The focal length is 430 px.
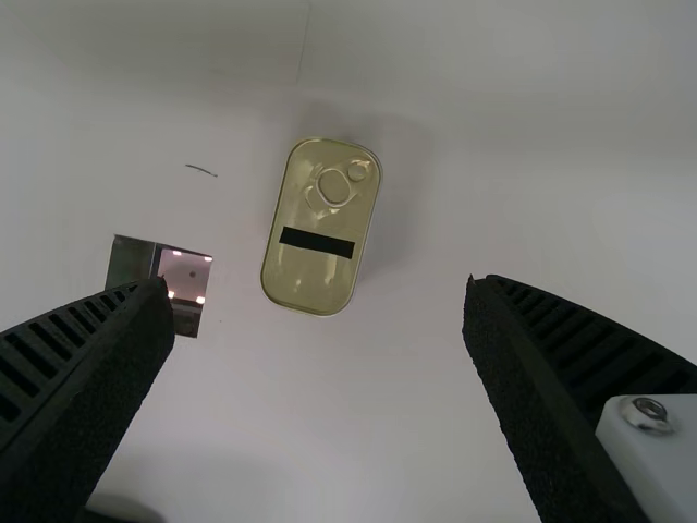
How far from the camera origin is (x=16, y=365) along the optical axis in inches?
3.00

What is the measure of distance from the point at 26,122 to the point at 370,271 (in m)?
0.26

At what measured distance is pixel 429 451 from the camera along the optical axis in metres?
0.30

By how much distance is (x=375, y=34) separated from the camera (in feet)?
0.94

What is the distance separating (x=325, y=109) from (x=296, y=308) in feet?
0.45

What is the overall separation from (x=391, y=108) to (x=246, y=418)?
0.24 meters

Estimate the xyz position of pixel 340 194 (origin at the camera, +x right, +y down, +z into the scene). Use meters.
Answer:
(-0.005, -0.038, 0.246)

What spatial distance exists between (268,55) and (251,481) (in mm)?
299

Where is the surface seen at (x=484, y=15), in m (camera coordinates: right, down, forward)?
(0.091, -0.166, 0.286)

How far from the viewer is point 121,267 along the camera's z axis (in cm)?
29.9

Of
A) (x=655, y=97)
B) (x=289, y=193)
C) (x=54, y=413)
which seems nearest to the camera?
(x=54, y=413)

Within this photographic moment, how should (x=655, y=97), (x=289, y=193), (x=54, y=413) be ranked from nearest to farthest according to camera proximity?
1. (x=54, y=413)
2. (x=289, y=193)
3. (x=655, y=97)

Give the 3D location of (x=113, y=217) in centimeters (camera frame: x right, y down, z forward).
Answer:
(-16.5, -3.1, 29.7)

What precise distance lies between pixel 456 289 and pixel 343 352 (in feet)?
0.29

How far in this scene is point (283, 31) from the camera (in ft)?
0.95

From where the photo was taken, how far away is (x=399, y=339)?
0.978 ft

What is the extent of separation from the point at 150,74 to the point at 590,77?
30.1cm

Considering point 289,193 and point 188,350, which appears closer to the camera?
point 289,193

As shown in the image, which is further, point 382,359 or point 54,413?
point 382,359

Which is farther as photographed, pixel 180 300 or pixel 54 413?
pixel 180 300

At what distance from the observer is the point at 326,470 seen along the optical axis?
30.4 centimetres

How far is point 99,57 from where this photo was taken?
292 mm

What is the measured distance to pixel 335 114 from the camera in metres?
0.29
